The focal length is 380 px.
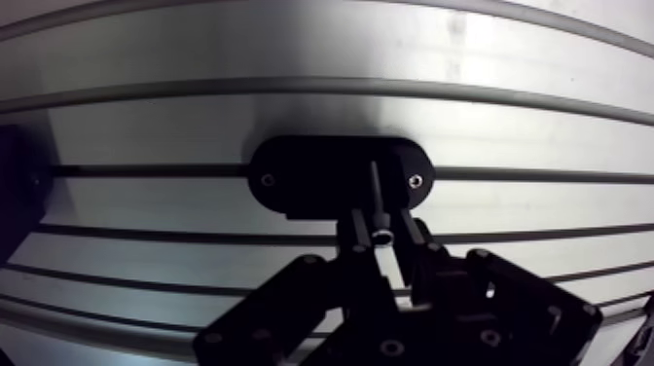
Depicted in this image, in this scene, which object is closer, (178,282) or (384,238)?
(384,238)

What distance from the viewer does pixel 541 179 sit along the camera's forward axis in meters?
0.219

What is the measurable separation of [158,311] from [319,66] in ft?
0.751

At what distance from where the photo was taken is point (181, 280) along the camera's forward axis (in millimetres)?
258

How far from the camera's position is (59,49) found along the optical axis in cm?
17.1

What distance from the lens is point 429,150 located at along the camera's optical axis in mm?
206

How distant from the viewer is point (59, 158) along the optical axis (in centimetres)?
20.7

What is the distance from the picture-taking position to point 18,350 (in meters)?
0.317

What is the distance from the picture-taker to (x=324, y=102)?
0.193 meters

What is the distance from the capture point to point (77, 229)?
242 millimetres

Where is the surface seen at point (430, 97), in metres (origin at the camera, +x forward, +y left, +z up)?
(0.193, -0.064, 0.049)

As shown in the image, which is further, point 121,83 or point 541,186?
point 541,186

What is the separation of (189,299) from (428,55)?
23.6 cm

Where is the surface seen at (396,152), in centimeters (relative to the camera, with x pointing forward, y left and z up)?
(19.8, -4.5, 1.9)

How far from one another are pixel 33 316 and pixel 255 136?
1.067 feet

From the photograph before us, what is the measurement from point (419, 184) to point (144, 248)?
18.9 cm

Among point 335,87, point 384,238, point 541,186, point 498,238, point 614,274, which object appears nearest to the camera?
point 384,238
